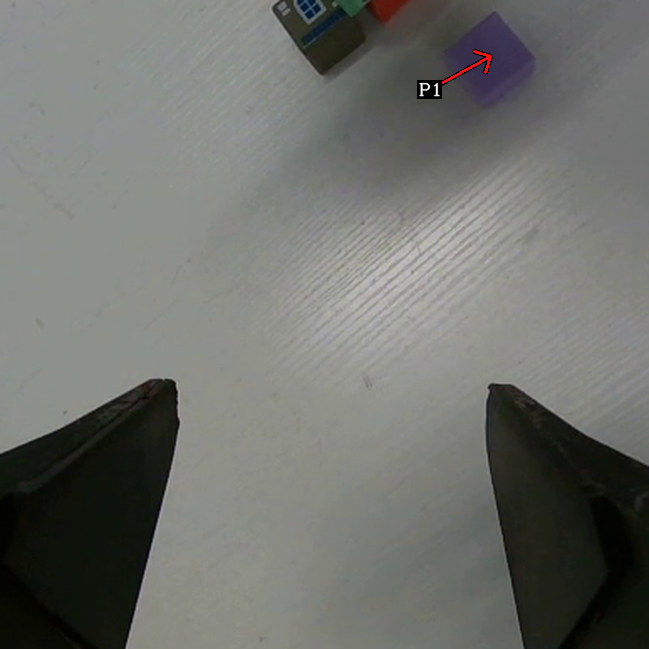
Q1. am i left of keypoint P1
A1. yes

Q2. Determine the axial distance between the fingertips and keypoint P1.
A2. 7.9 inches

